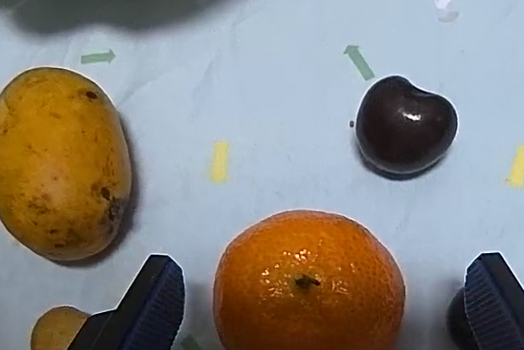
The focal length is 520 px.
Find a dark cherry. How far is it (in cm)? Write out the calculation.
Position in the image: (407, 125)
Opposite edges: (357, 109), (447, 152)
Span in the image = sqrt((447 - 357)**2 + (152 - 109)**2) = 100 px
True span ~ 2.9 cm
Distance from the camera = focal length * true span / span in the image = 520 * 2.9 / 100 = 15.1 cm
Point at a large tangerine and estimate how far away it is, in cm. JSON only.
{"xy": [308, 300], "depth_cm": 10.8}
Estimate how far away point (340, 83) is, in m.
0.180
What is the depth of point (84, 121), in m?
0.141
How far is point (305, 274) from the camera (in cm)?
11.0
